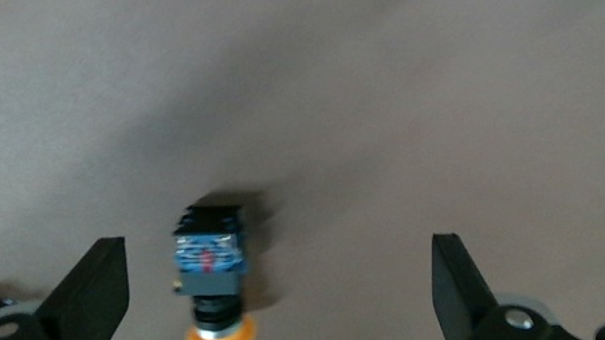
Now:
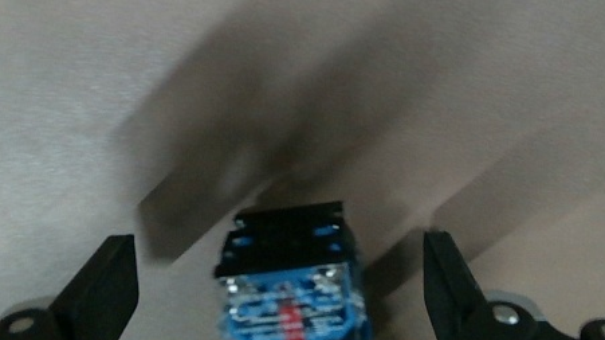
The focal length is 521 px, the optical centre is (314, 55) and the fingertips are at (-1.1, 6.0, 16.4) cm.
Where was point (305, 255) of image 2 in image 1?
[216, 229]
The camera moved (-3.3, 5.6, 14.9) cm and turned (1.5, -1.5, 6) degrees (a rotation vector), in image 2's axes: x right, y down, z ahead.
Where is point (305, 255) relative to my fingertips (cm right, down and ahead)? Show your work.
In image 1: (216, 229)
Lens distortion: small
With the camera's turn undone = (216, 229) rotated by (-1.5, 1.5, -6) degrees = (249, 252)
Parallax in x = 249 - 305 = -56 px
Pixels from centre = 249 - 314 = -65 px
Depth = (focal length * move right - pixels from centre * move ahead) / parallax = (521 * (-3.3) - (-65) * 14.9) / (-56) = (-1719.3 - (-968.5)) / (-56) = -750.8 / (-56) = 13.4 cm
Right of the camera = (x - centre x) * depth / focal length = (305 - 314) * 13.4 / 521 = -0.2 cm
Down from the camera = (y - centre y) * depth / focal length = (255 - 55) * 13.4 / 521 = 5.1 cm
From the fingertips = (right, down, depth) - fingertips = (-0.2, 5.1, 13.4) - (-1.1, 6.0, 16.4) = (0.9, -0.9, -3.0) cm
Would closing now pinch that exact spot? maybe
